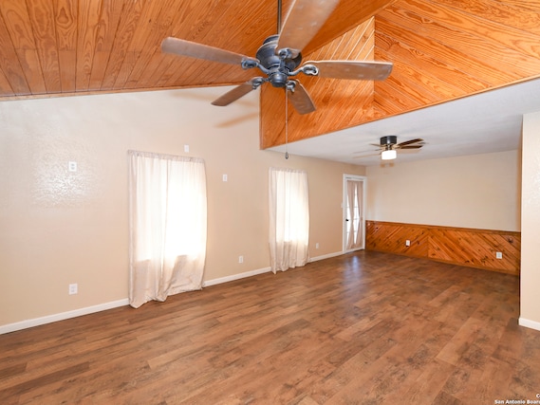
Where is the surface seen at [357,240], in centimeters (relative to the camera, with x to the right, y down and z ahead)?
(243, 105, 688)

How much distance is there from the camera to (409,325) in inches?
110

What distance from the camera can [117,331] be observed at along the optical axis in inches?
107

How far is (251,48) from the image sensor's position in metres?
3.14

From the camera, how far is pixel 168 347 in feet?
7.95

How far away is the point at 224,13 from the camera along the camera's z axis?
2.29m

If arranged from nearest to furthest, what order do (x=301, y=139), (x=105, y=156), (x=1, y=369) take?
1. (x=1, y=369)
2. (x=105, y=156)
3. (x=301, y=139)

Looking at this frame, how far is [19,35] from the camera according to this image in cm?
184

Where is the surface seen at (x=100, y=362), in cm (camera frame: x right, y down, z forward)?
(-149, 141, 220)

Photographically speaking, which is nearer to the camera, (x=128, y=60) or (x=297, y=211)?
(x=128, y=60)

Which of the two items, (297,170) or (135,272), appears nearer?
(135,272)

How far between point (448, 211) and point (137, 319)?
632 cm

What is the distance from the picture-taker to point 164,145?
3648 mm

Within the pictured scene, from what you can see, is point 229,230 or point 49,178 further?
point 229,230

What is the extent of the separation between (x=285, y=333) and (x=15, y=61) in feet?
11.6

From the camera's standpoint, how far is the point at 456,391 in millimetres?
1839

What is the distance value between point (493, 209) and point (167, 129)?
631 centimetres

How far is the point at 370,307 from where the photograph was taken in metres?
3.26

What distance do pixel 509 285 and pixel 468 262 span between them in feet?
3.94

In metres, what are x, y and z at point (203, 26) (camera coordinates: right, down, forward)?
(-0.63, -1.69, 2.38)

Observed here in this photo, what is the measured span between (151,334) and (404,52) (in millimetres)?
3934

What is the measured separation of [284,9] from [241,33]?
1.77 feet

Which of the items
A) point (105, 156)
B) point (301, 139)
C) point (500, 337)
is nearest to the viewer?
point (500, 337)
